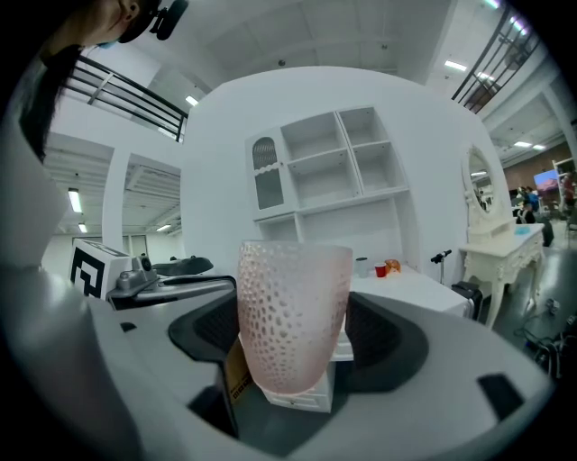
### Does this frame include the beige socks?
No

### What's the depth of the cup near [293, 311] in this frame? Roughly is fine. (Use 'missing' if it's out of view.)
0.06 m

